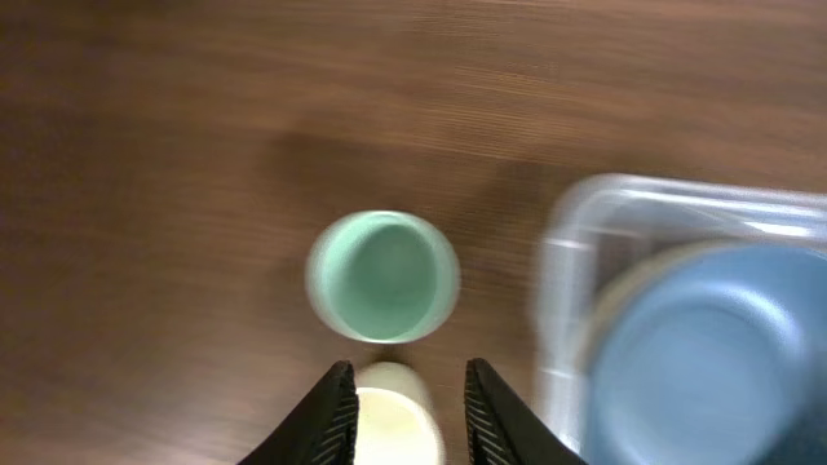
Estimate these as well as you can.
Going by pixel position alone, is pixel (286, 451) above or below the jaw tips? Below.
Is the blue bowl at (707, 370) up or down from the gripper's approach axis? down
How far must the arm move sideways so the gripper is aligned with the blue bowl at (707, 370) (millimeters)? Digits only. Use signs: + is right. +198
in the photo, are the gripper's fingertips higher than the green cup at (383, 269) No.
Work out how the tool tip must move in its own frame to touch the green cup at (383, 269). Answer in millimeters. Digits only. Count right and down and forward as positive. [-24, +92, +203]
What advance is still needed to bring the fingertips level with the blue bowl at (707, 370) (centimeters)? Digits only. 14.1
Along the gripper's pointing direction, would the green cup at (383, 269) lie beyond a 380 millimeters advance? No.
